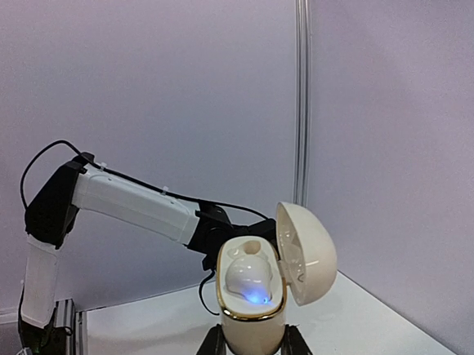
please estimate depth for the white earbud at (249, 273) 81 millimeters
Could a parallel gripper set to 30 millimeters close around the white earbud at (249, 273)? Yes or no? Yes
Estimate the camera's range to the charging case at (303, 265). 80 millimeters
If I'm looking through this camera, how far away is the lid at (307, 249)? 82 millimeters
